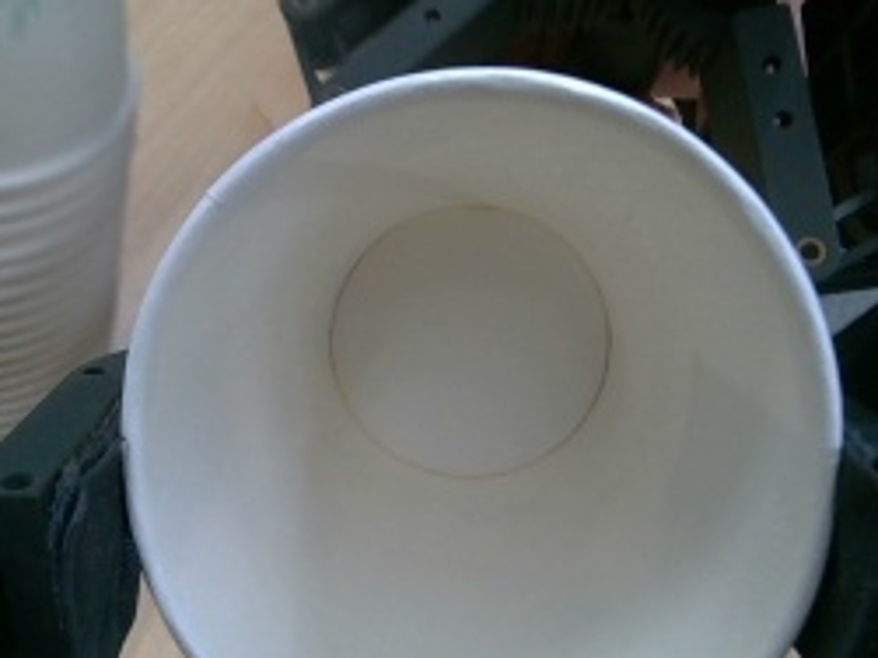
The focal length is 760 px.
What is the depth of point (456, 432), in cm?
13.9
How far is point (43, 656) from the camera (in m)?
0.074
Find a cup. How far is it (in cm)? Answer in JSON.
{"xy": [477, 428], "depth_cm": 13.8}
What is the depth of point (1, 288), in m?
0.150
